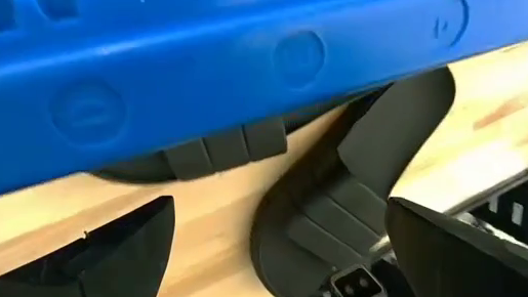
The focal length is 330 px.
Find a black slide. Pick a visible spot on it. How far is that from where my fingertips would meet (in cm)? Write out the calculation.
Where the fingertips would meet: pixel (282, 210), depth ≈ 11.0 cm
Black slide: pixel (318, 227), depth ≈ 24.7 cm
Forward = object depth − fingertip depth = 24.7 − 11.0 = 13.7 cm
Right of the fingertips ≈ 3.9 cm
Down from the fingertips ≈ 3.7 cm
Total distance = √(forward² + right² + down²) = √(13.7² + 3.9² + 3.7²) = 14.7 cm
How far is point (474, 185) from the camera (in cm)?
35.4
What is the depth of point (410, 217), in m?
0.092
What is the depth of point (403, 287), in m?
0.332
